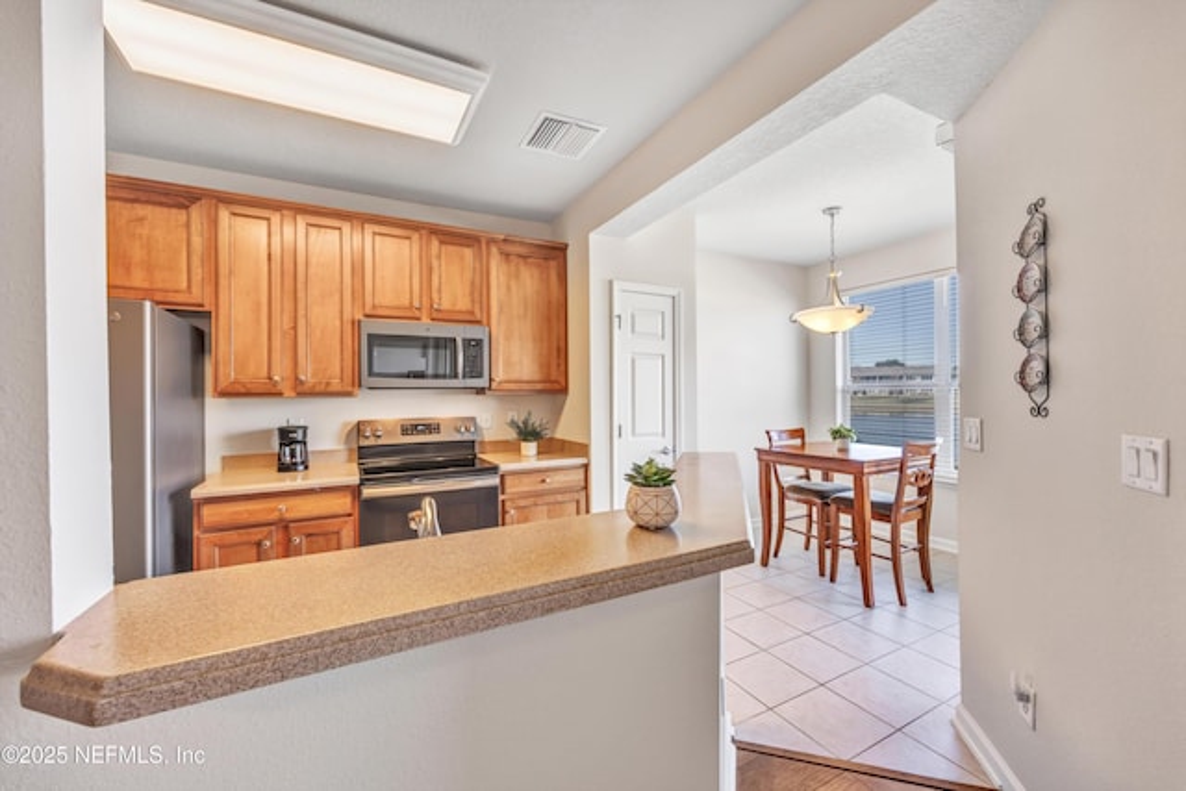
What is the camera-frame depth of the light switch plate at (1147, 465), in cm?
105.5
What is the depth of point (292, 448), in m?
2.79
